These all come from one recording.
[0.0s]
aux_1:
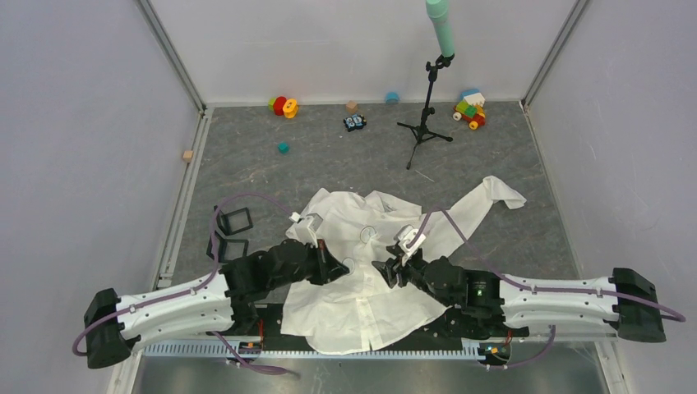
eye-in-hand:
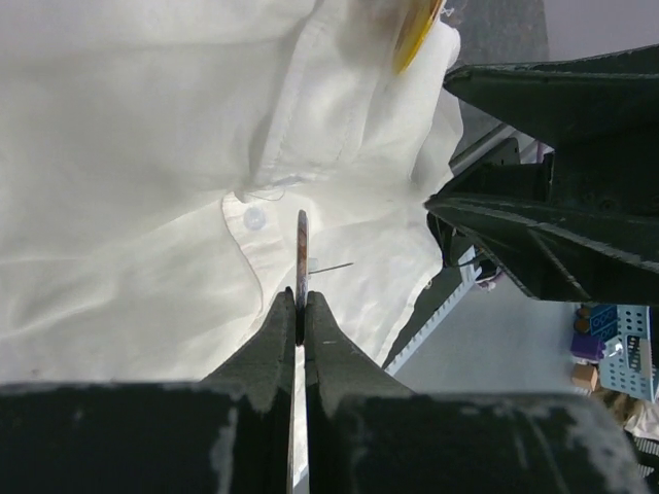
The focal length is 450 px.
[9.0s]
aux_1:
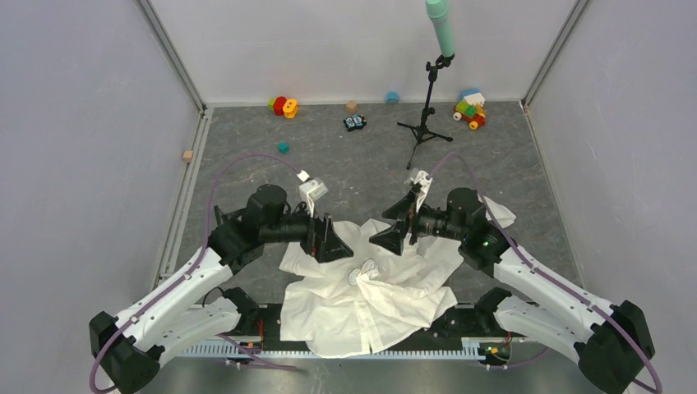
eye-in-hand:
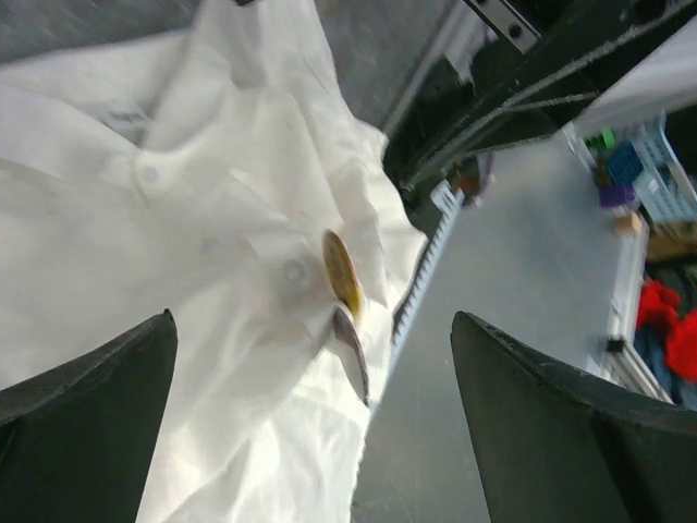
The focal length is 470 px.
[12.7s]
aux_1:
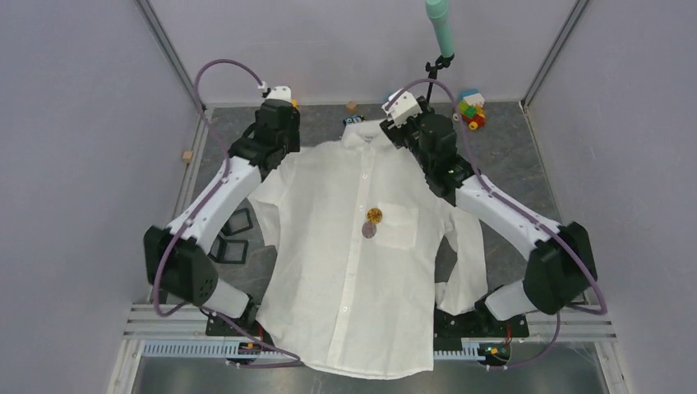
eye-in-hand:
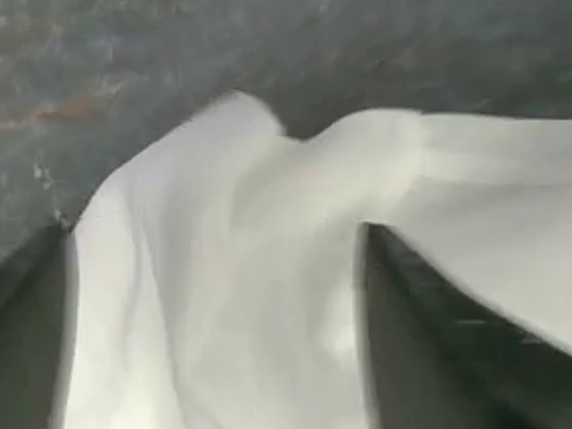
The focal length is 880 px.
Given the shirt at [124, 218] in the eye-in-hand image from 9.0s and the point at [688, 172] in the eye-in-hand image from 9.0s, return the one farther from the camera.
point at [688, 172] in the eye-in-hand image from 9.0s
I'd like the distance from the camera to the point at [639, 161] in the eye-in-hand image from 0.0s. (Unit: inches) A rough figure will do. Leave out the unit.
7
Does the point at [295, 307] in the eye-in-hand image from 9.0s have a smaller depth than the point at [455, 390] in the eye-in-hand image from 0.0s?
Yes
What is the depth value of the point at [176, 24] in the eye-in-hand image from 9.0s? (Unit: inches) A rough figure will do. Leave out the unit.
14
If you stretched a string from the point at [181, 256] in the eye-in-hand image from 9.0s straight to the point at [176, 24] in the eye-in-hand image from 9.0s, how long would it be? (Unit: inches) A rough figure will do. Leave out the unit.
7
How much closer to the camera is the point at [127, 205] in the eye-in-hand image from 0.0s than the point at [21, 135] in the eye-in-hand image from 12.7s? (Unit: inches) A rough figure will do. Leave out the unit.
7
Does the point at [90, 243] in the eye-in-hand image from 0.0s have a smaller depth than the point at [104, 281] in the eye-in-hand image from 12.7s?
Yes
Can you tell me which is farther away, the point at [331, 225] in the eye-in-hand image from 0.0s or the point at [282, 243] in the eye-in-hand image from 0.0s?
point at [331, 225] in the eye-in-hand image from 0.0s
